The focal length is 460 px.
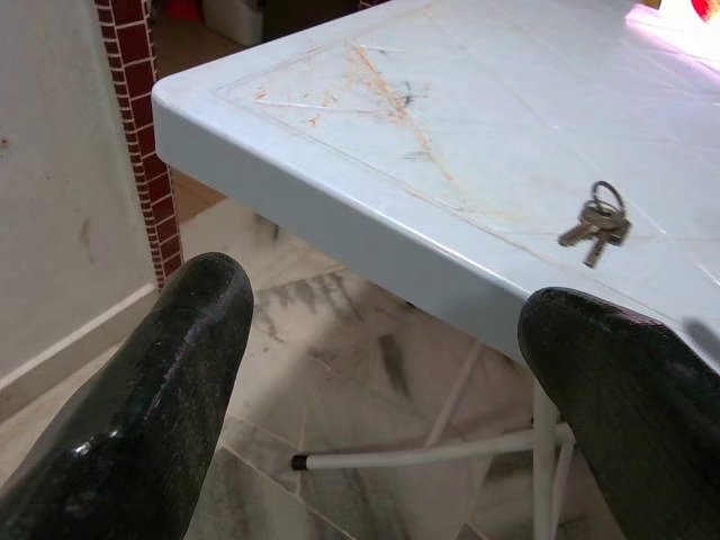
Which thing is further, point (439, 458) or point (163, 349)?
point (439, 458)

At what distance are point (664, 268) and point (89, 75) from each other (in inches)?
27.80

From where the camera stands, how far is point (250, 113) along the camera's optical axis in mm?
262

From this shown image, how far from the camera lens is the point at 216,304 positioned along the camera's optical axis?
0.080 metres

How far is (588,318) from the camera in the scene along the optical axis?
8.1cm

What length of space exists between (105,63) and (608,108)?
2.043 ft

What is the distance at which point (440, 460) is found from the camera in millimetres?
734

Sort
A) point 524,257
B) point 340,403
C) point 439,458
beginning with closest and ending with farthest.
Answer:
point 524,257, point 439,458, point 340,403

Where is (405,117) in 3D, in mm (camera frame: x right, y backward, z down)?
(28, -295, -101)

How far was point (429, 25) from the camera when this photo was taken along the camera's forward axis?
0.436 meters

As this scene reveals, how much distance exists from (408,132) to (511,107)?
108 millimetres

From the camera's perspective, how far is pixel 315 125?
266 millimetres

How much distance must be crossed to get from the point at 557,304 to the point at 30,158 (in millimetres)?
731

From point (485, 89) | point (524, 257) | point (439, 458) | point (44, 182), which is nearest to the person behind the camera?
point (524, 257)

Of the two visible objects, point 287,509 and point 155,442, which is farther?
point 287,509

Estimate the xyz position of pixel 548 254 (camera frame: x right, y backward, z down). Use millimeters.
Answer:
(92, -224, -9)

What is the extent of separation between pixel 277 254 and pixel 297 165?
2.924 ft

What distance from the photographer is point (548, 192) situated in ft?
0.867

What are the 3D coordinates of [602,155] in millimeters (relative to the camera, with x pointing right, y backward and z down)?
(167, -315, -82)

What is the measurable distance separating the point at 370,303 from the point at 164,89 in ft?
2.703

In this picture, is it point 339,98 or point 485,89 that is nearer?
point 339,98

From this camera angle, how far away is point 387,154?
26.0 cm

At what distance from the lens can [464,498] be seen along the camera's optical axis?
836mm
